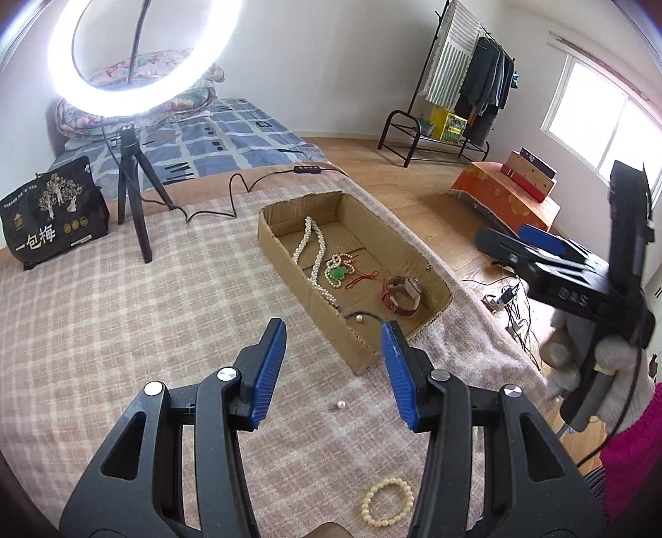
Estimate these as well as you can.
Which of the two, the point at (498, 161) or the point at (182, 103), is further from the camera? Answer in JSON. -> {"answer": "point at (498, 161)"}
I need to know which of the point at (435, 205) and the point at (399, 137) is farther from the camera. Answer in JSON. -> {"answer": "point at (399, 137)"}
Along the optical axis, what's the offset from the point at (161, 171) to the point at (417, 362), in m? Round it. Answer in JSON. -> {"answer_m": -0.4}
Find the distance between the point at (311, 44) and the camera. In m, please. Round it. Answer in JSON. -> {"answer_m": 1.2}
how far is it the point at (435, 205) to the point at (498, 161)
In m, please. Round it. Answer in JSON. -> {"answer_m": 2.0}
